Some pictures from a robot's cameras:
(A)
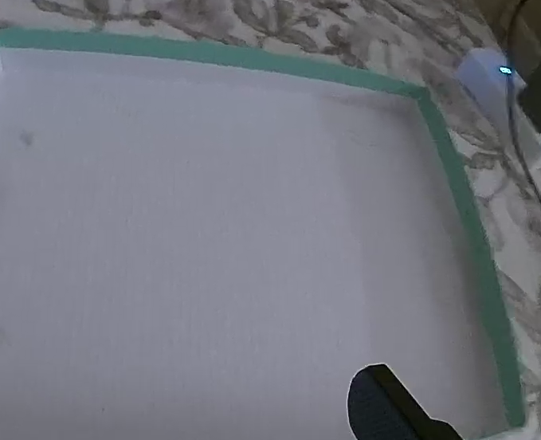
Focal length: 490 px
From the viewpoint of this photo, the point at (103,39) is 271 millimetres away.
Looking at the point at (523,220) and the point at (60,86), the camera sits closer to the point at (60,86).
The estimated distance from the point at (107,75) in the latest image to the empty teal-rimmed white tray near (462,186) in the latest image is 238 millimetres.
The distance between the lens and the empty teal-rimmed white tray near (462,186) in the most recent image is 301 millimetres.
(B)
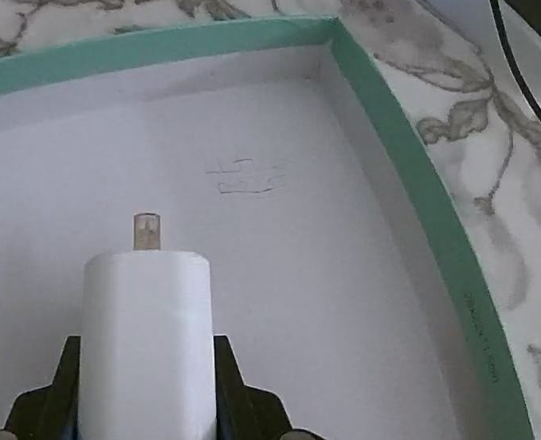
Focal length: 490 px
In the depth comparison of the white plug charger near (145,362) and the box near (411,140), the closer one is the white plug charger.
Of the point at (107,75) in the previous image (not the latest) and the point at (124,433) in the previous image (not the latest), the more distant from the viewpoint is the point at (107,75) in the previous image (not the latest).
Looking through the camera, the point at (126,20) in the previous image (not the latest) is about 324 millimetres away.
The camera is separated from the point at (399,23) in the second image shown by 223 millimetres.
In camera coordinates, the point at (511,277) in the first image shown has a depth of 310 millimetres.
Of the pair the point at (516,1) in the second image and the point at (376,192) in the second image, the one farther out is the point at (516,1) in the second image.
